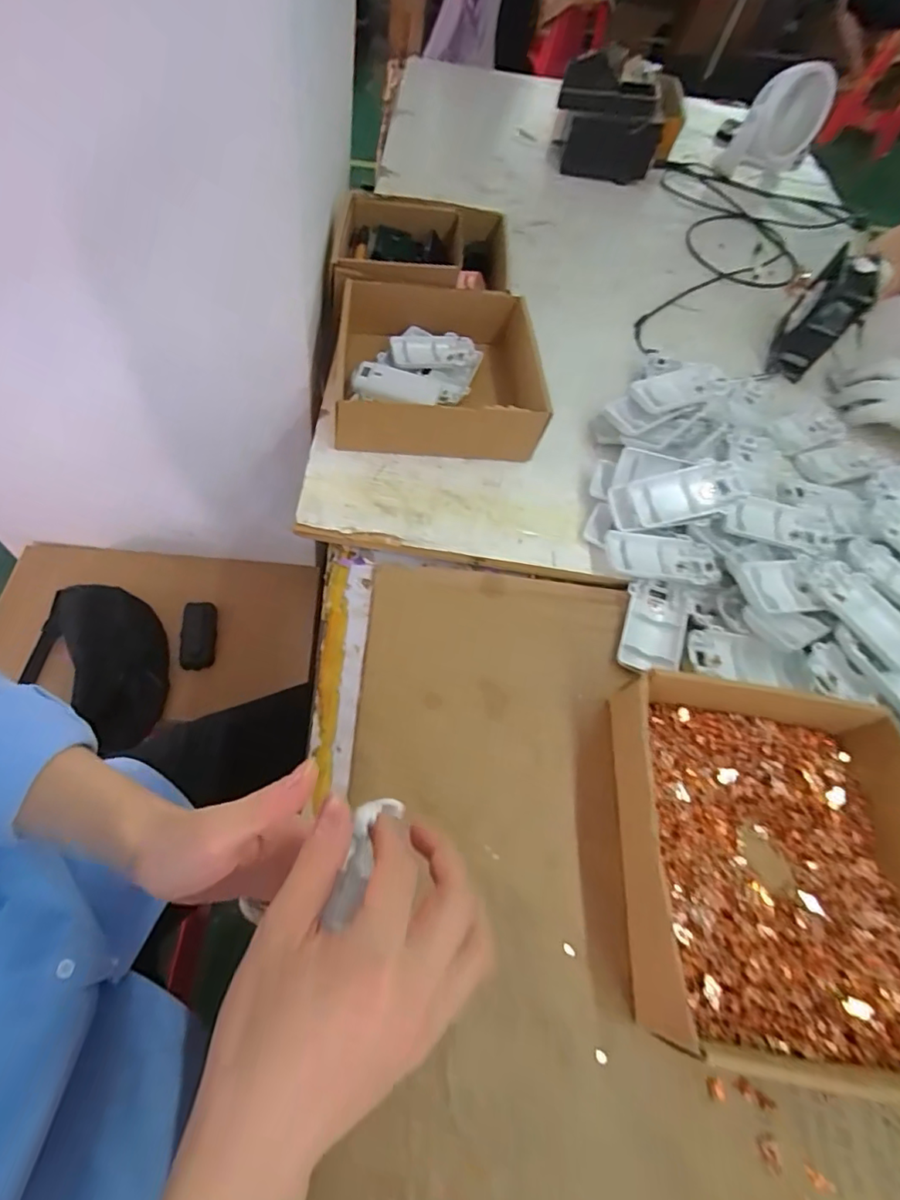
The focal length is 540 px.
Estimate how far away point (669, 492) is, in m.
0.488
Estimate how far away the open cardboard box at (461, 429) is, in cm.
56.8
